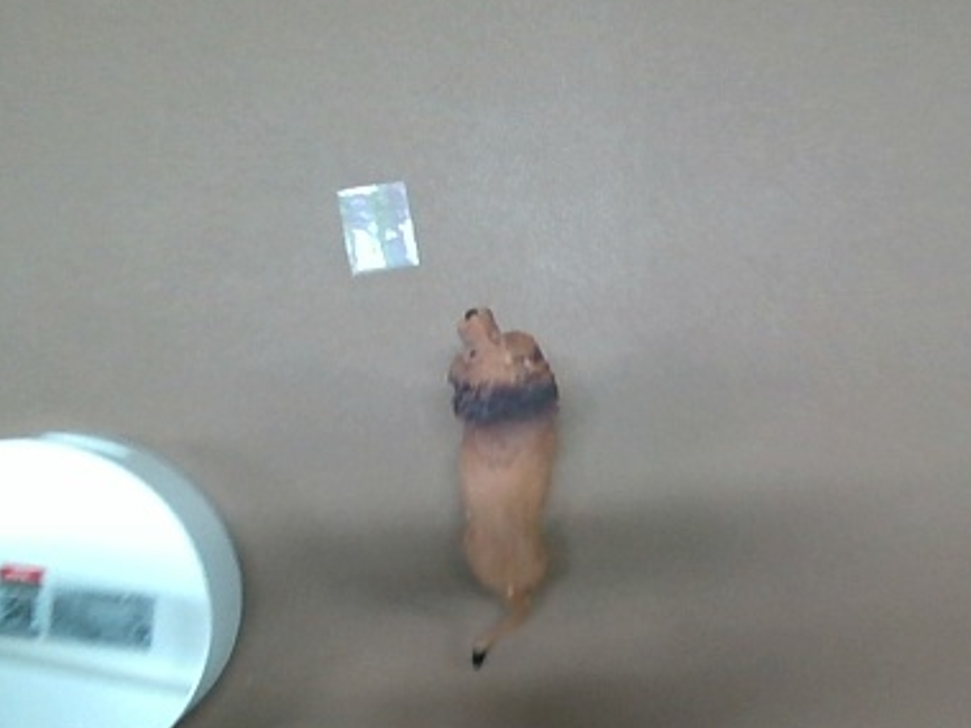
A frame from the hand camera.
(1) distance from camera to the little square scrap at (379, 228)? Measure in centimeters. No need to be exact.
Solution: It's 35 centimeters away.
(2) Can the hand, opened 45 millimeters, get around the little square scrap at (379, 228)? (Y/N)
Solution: Y
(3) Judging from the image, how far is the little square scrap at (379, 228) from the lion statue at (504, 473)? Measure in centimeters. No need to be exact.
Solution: About 11 centimeters.
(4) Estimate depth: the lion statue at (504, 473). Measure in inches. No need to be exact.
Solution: The depth is 12 inches.
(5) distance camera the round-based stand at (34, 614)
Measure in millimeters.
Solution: It's roughly 332 millimeters from the lens.
